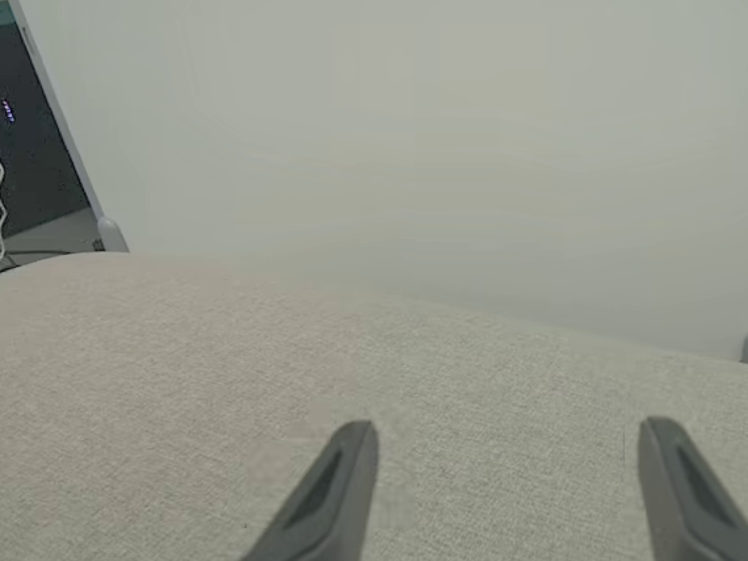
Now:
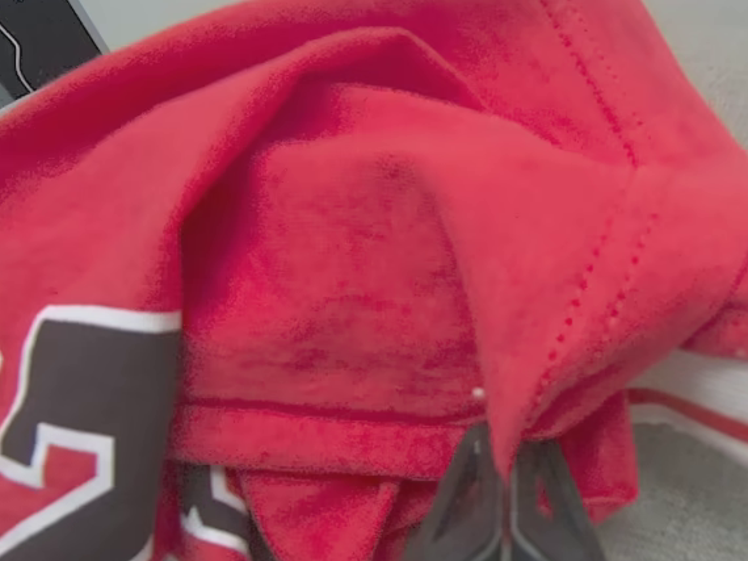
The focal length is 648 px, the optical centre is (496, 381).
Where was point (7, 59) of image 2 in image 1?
out of view
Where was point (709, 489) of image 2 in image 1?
out of view
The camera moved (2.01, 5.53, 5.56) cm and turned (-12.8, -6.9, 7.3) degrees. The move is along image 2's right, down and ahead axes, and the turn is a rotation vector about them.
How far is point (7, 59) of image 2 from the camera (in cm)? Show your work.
In image 1: out of view, so can't triangulate
Estimated depth ≈ 153.1 cm
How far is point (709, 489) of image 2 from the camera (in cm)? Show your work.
In image 1: out of view, so can't triangulate
Estimated depth ≈ 12.1 cm
